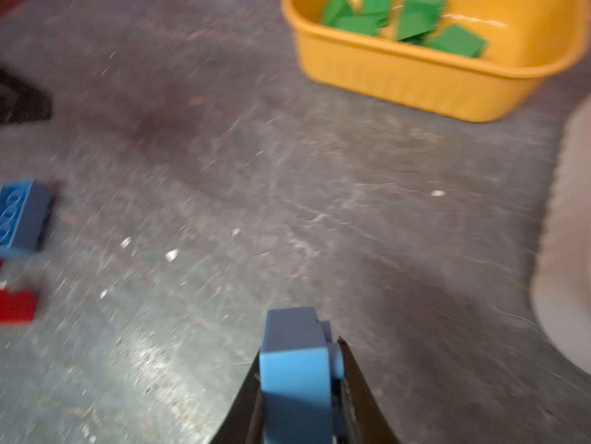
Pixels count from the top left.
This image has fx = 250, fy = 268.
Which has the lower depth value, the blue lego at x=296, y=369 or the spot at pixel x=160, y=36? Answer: The blue lego at x=296, y=369
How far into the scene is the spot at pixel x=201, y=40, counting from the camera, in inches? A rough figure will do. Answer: Roughly 13 in
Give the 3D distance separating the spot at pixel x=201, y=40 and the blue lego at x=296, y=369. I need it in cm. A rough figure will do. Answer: Roughly 38 cm
